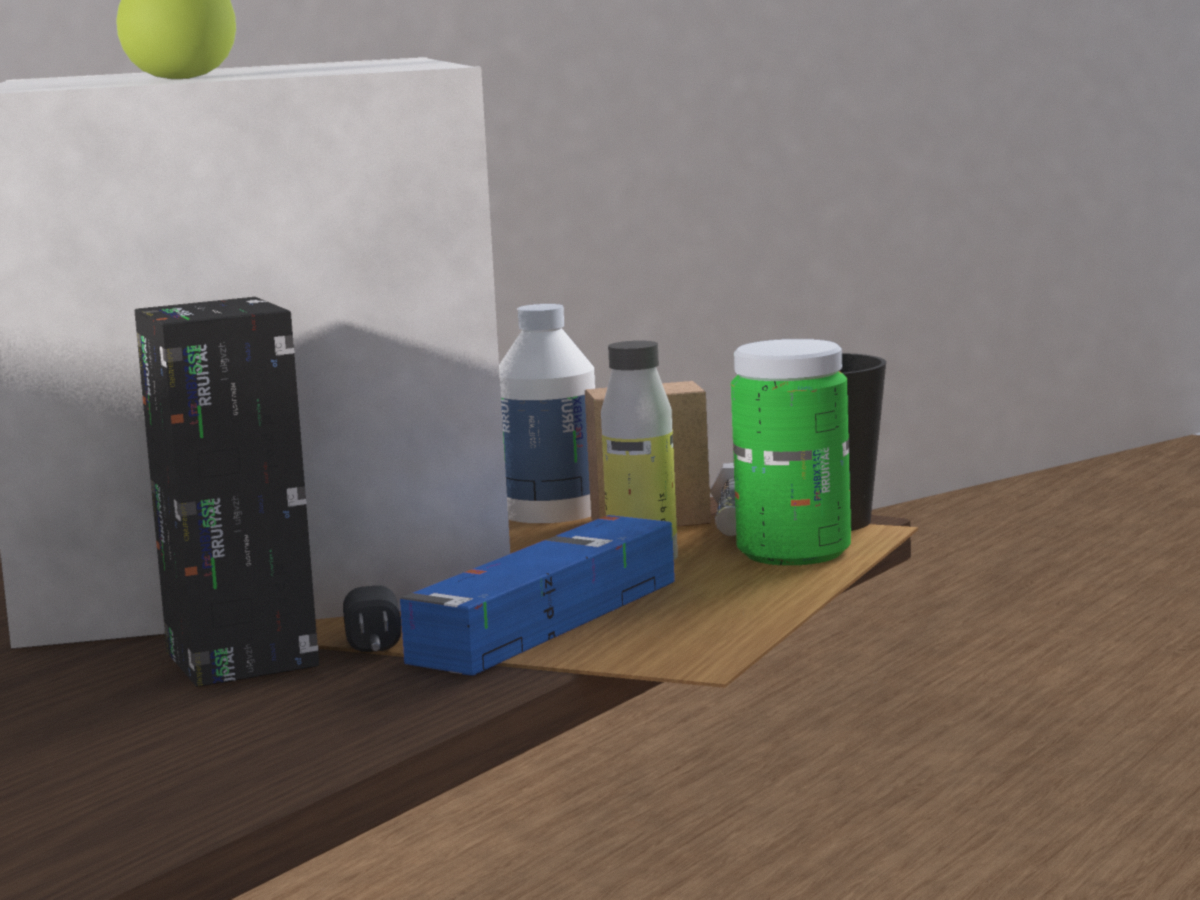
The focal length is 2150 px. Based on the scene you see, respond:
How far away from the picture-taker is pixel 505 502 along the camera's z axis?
3.999 ft

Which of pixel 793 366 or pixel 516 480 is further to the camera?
pixel 516 480

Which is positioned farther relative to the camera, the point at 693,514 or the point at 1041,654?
the point at 1041,654

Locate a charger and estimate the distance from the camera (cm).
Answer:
[371, 618], 113.9 cm

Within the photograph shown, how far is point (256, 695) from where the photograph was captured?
108.8 centimetres

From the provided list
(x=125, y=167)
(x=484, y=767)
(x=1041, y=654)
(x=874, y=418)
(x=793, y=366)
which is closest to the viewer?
(x=484, y=767)

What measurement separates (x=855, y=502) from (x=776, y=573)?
0.109m

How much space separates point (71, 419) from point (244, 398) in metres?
0.137

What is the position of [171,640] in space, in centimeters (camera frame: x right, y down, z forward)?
(-22.8, 10.1, 114.4)

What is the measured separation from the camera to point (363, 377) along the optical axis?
1191 millimetres

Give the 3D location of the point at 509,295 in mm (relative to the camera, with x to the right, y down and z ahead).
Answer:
(-187, -320, 4444)

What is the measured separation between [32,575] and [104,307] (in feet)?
0.505

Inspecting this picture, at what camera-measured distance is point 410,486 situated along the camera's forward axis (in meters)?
1.208

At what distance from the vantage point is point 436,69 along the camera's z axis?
1165mm

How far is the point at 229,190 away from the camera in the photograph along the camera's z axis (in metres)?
1.159

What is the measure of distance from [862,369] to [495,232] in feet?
10.092

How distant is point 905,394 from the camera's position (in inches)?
202.43

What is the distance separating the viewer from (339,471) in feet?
3.933
